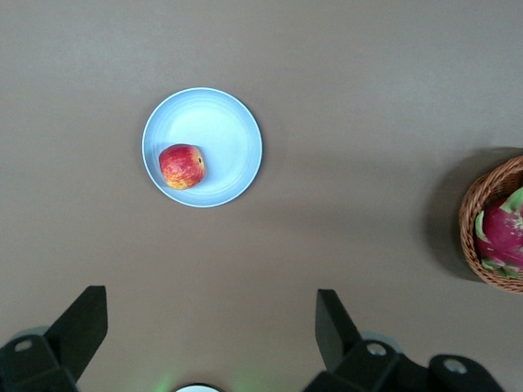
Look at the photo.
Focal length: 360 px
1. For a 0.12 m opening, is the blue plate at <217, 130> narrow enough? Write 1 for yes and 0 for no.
0
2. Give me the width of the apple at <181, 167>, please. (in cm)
That'd be about 6.8 cm.
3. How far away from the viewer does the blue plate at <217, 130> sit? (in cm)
Close to 60.2 cm.
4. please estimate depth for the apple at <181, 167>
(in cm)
The apple at <181, 167> sits about 54.9 cm away.
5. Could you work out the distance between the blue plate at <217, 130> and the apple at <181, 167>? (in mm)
It comes to 99 mm.
